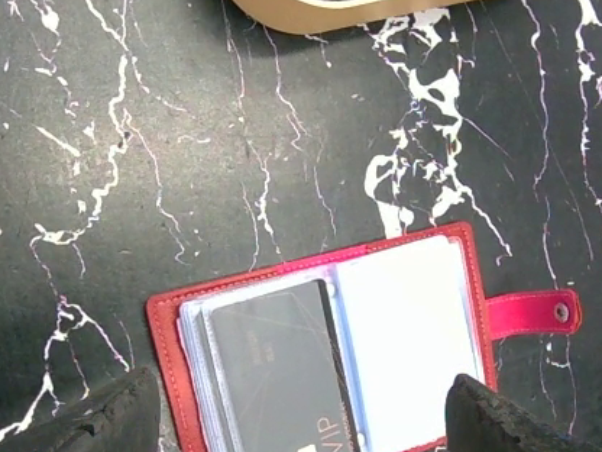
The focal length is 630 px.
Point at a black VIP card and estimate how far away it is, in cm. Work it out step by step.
Pixel: (272, 331)
Opposite edges: (231, 405), (343, 377)
Size in pixels = √((343 − 231)² + (405 − 377)²) = 115 px
True size ≈ 5.2 cm
Depth = focal length × true size ÷ size in pixels = 630 × 5.2 ÷ 115 = 28.5 cm
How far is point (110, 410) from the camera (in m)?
0.115
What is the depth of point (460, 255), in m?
0.296
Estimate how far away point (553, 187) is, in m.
0.327
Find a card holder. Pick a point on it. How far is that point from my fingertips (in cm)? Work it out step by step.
Where the fingertips would meet: pixel (300, 386), depth ≈ 14.9 cm
Card holder: pixel (382, 326), depth ≈ 28.4 cm
Ahead = object depth − fingertip depth = 28.4 − 14.9 = 13.5 cm
Right of the fingertips ≈ 3.5 cm
Down from the fingertips ≈ -1.1 cm
Straight-line distance = √(ahead² + right² + down²) = √(13.5² + 3.5² + (-1.1)²) = 14.0 cm
